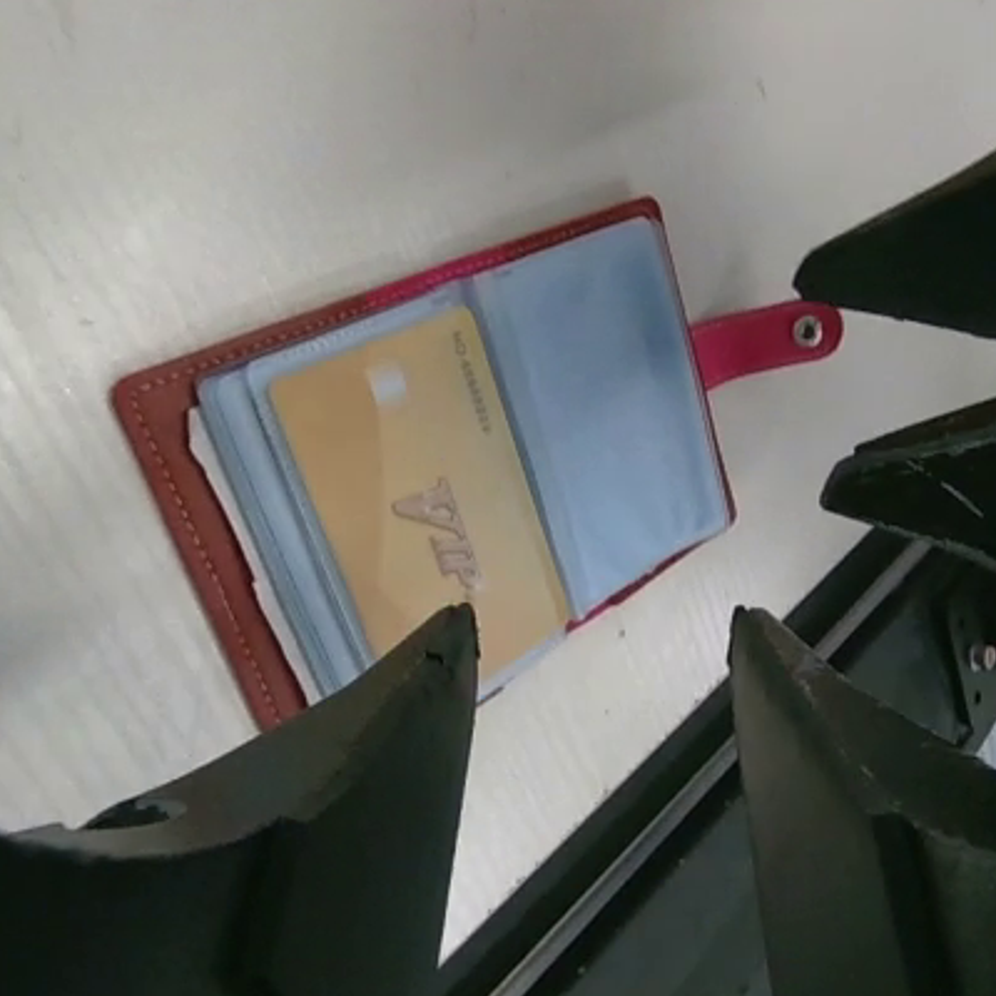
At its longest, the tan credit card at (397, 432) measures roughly 0.083 m.
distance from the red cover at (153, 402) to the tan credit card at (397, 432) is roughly 0.050 m
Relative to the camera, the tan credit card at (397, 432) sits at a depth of 0.215 m.
